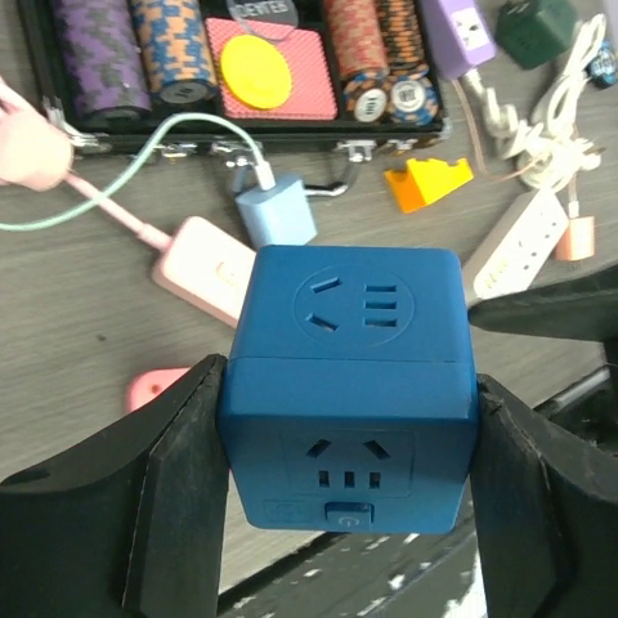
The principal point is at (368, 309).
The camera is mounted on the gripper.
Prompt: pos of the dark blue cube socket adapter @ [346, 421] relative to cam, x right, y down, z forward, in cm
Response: (-0.5, 2.4, 12.0)

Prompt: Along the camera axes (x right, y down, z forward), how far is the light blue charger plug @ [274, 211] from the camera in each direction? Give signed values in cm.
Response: (-5.9, -6.3, 35.3)

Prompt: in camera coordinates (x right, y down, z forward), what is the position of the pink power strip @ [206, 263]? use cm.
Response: (-9.7, -2.8, 33.2)

